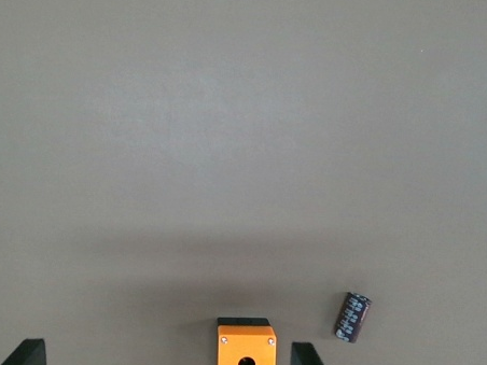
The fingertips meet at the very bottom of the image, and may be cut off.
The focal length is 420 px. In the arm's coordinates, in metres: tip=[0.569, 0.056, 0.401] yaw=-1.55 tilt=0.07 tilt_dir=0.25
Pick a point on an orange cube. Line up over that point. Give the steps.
Orange cube: pixel (247, 360)
Going straight down, the gripper lands at: (194, 229)
Gap right in the image ≈ 0.067 m
Gap up in the image ≈ -0.167 m
Image right, in the arm's axes = (cos(yaw), sin(yaw)) = (cos(-1.55), sin(-1.55)) = (0.021, -1.000)
Image up, in the arm's axes = (-sin(yaw), cos(yaw)) = (1.000, 0.021)
Move = gap right × image right + gap up × image up = 0.067 × (0.021, -1.000) + (-0.167) × (1.000, 0.021) = (-0.166, -0.071) m
Target = tip + move = (0.569, 0.056) + (-0.166, -0.071) = (0.403, -0.015) m
Distance to move = √((-0.166)² + (-0.071)²) = 0.181 m
Already lined up (within 0.02 m)? 0.181 ≥ 0.02, so no
